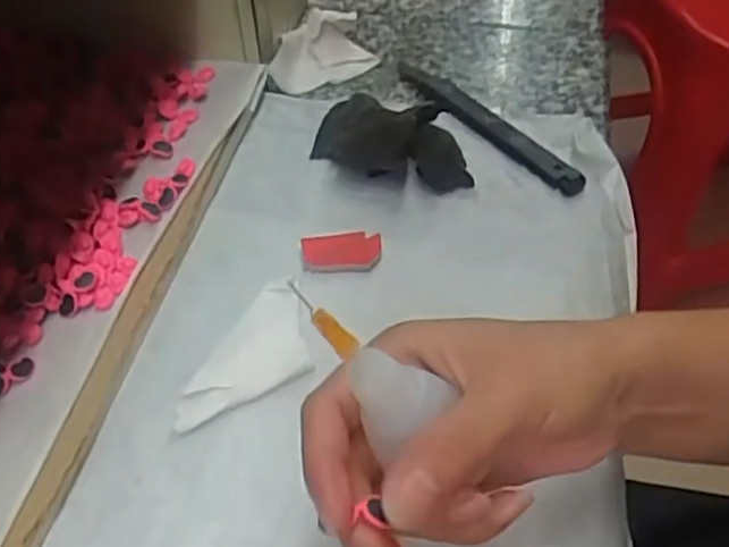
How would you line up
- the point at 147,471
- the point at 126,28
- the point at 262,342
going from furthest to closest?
the point at 126,28, the point at 262,342, the point at 147,471

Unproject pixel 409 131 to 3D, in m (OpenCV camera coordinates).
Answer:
(0.024, -0.075, 0.414)

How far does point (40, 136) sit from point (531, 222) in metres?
0.26

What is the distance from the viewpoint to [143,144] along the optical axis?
416 millimetres

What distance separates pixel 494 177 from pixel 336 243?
0.10 meters

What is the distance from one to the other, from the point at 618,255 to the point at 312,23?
242mm

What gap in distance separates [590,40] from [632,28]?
647 millimetres

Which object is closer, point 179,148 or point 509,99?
point 179,148

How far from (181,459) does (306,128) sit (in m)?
0.22

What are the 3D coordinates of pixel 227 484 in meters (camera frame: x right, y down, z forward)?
(-0.055, 0.084, 0.312)

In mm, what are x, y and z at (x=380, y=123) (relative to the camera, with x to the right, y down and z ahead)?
(8, -80, 416)

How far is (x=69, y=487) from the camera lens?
11.86 inches

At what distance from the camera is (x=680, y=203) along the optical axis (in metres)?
1.17

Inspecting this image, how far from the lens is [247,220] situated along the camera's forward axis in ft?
1.34

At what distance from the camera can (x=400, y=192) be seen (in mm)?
422

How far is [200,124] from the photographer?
434 millimetres

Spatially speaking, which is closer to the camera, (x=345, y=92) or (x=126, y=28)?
(x=345, y=92)

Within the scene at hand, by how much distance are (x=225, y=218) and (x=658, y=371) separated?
0.23 meters

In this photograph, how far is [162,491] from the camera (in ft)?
1.02

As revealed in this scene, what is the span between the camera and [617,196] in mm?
424

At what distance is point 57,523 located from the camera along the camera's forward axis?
0.30 metres

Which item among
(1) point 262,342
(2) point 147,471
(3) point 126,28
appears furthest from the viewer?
(3) point 126,28

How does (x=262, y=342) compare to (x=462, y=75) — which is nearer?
(x=262, y=342)
